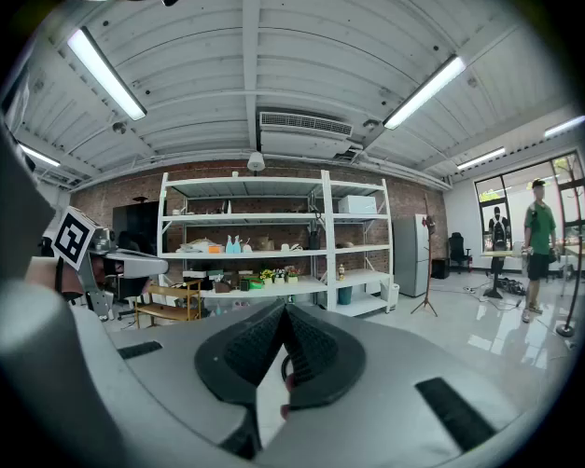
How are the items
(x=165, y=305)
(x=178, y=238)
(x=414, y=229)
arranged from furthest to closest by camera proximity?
(x=414, y=229) > (x=178, y=238) > (x=165, y=305)

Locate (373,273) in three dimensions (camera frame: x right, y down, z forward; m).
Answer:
(1.237, 0.601, 1.954)

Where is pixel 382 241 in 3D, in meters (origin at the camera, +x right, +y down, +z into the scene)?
(1.787, 0.157, 2.566)

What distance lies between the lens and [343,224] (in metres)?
2.390

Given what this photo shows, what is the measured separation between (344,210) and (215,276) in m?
1.939

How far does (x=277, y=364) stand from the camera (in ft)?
3.738

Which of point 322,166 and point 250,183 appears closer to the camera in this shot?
point 250,183

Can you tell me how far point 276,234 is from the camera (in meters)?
2.149

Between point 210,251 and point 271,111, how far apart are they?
6.554 ft

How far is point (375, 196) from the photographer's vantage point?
2.626 m

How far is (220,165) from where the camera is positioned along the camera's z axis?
2.041 meters

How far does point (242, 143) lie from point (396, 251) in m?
3.580

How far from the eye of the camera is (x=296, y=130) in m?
1.689

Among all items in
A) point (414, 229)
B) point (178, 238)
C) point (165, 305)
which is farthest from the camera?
point (414, 229)

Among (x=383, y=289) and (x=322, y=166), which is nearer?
(x=383, y=289)

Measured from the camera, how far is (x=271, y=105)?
1464 mm

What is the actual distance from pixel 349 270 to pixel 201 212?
8.411ft

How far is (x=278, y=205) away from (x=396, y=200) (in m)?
2.605

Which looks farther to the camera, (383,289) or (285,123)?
(383,289)

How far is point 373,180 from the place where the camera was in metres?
2.634

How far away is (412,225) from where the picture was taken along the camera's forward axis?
83.52 inches

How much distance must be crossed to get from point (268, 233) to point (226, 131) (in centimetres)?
177.4

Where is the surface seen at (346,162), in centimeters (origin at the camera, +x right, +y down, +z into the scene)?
(96.7, -126.7, 228.3)
